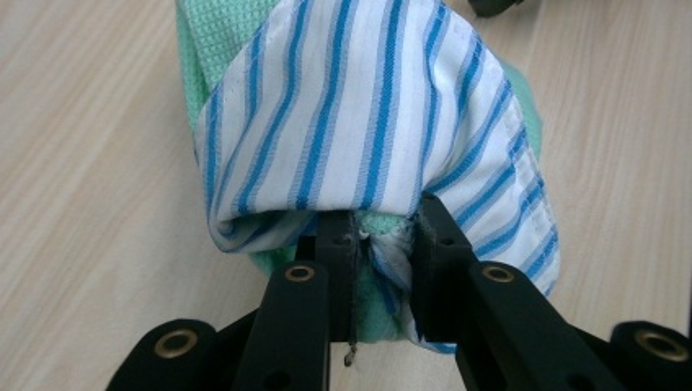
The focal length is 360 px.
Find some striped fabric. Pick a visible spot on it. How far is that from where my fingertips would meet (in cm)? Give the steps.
Where the fingertips would meet: at (376, 219), depth: about 11.4 cm
Striped fabric: at (361, 114), depth: about 8.9 cm
Forward = object depth - fingertip depth = 8.9 - 11.4 = -2.5 cm
Right of the fingertips: about -0.6 cm
Down from the fingertips: about -2.8 cm
Straight-line distance = sqrt(forward^2 + right^2 + down^2) = sqrt((-2.5)^2 + (-0.6)^2 + (-2.8)^2) = 3.8 cm
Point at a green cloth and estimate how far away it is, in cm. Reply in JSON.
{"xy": [219, 23], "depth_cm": 10.2}
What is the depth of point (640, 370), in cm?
5.2
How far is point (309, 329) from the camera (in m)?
0.056
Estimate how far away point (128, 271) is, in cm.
15.2
